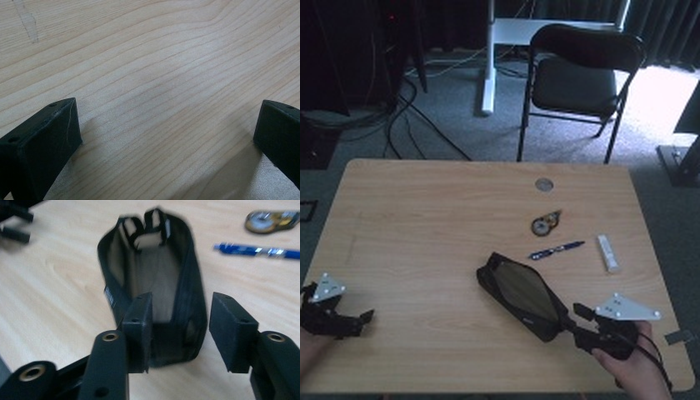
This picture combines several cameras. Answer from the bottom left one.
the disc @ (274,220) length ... 8.1 centimetres
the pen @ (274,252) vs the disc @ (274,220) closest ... the pen
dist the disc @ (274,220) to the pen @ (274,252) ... 7.3 centimetres
